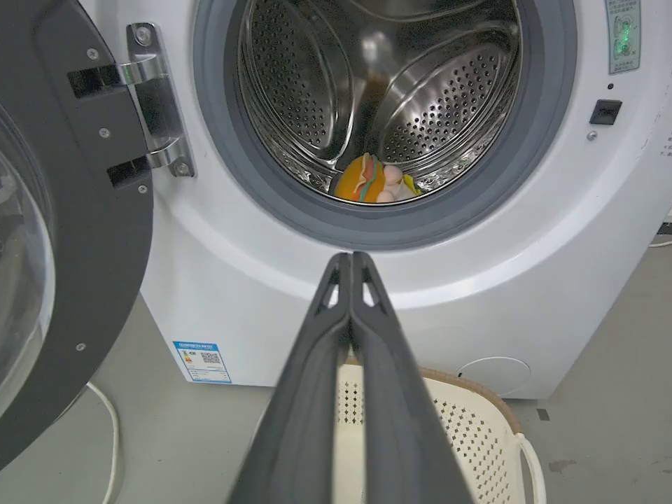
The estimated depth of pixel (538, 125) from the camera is 31.7 centimeters.
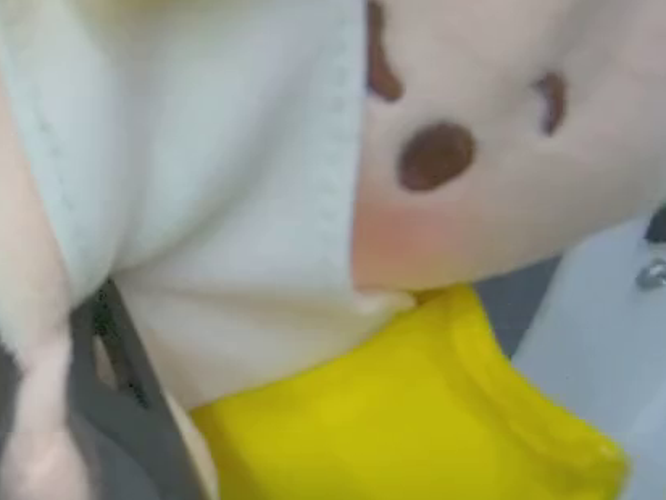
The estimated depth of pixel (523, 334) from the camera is 25.9 centimeters.
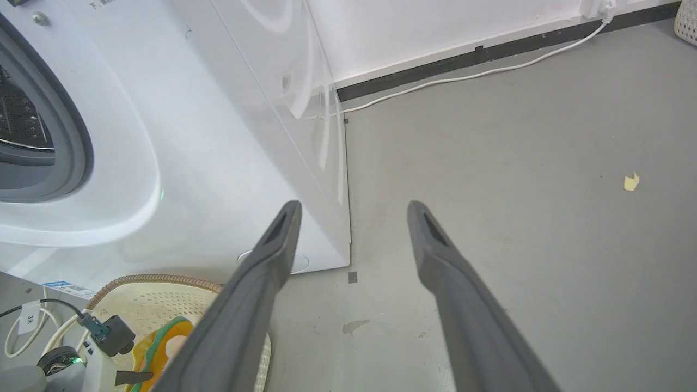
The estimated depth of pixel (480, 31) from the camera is 63.0 centimeters.
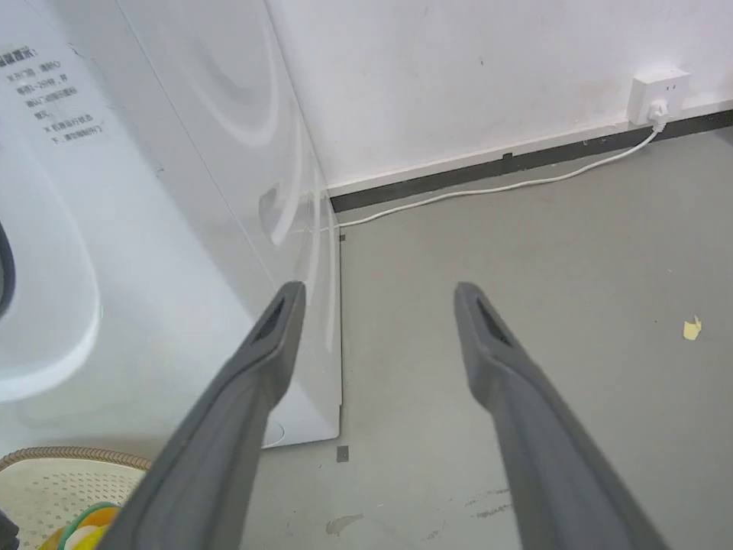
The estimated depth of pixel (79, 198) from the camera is 24.3 centimeters.
